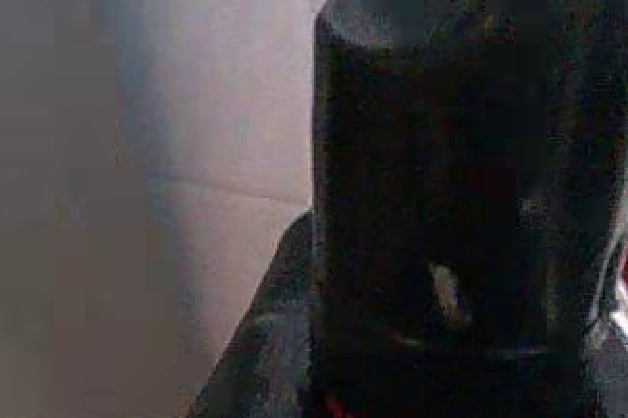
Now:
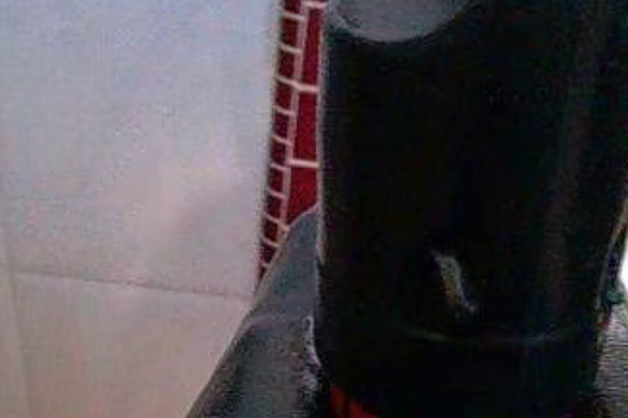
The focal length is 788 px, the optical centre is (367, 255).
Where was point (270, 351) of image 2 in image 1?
on the gripper
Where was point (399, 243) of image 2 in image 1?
on the gripper
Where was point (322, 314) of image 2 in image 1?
on the gripper
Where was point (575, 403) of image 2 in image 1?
on the gripper
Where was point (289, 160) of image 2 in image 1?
hidden
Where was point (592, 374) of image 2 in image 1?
on the gripper
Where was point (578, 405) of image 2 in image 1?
on the gripper
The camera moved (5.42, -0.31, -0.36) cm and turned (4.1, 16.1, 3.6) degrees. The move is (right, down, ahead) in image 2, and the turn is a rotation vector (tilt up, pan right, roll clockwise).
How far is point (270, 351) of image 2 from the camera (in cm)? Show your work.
In image 1: it moves with the camera, so can't triangulate
Estimated depth: about 6.8 cm
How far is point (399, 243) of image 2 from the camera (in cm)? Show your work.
In image 1: it moves with the camera, so can't triangulate
Estimated depth: about 5.6 cm
